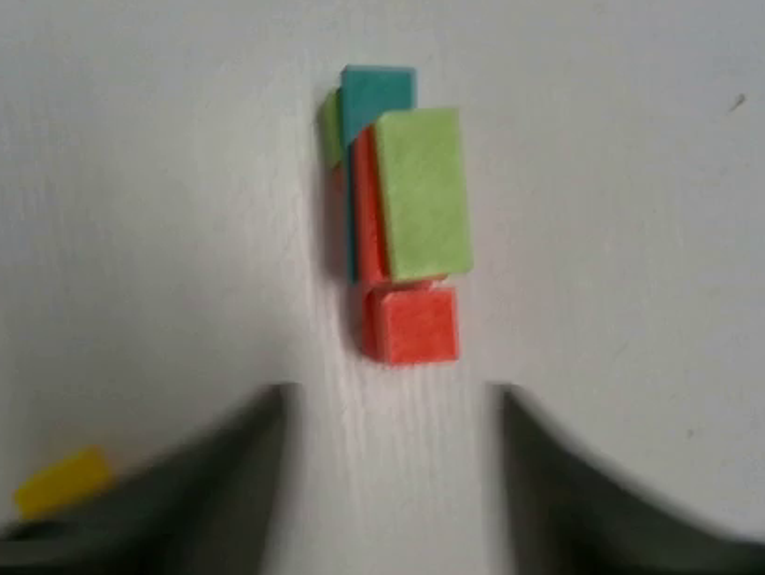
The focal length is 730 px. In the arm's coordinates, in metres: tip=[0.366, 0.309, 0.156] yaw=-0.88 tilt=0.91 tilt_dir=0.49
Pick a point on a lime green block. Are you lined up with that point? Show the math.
Lime green block: pixel (418, 152)
Where the gripper would land if lowered vertically: (312, 362)
Error right in the picture ≈ 0.022 m
Error up in the picture ≈ 0.066 m
Picture right, in the arm's axes = (cos(yaw), sin(yaw)) = (cos(-0.88), sin(-0.88)) = (0.637, -0.771)
Picture up, in the arm's axes = (-sin(yaw), cos(yaw)) = (0.771, 0.637)
Move = error right · picture right + error up · picture up = 0.022 · (0.637, -0.771) + 0.066 · (0.771, 0.637) = (0.065, 0.025) m
New position = tip + move = (0.366, 0.309) + (0.065, 0.025) = (0.431, 0.334) m
Distance to move = √(0.065² + 0.025²) = 0.070 m
Lined up (within 0.02 m)? 0.070 ≥ 0.02, so no
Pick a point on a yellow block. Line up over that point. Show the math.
Yellow block: pixel (79, 476)
Where the gripper would land if lowered vertically: (312, 362)
Error right in the picture ≈ -0.083 m
Error up in the picture ≈ -0.041 m
Picture right, in the arm's axes = (cos(yaw), sin(yaw)) = (cos(-0.88), sin(-0.88)) = (0.637, -0.771)
Picture up, in the arm's axes = (-sin(yaw), cos(yaw)) = (0.771, 0.637)
Move = error right · picture right + error up · picture up = -0.083 · (0.637, -0.771) + (-0.041) · (0.771, 0.637) = (-0.084, 0.038) m
New position = tip + move = (0.366, 0.309) + (-0.084, 0.038) = (0.282, 0.347) m
Distance to move = √((-0.084)² + 0.038²) = 0.092 m
Lined up before the move (within 0.02 m)? 0.092 ≥ 0.02, so no
